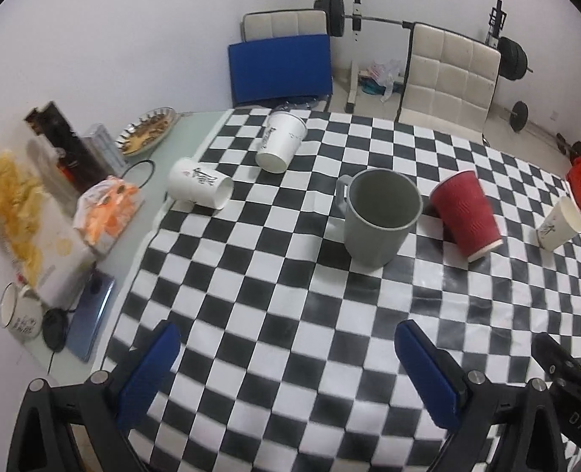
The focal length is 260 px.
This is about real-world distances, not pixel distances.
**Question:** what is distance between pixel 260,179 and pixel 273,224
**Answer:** That's roughly 96 mm.

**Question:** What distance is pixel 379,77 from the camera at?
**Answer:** It's roughly 1682 mm from the lens.

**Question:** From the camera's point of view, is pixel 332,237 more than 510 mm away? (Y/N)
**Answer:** N

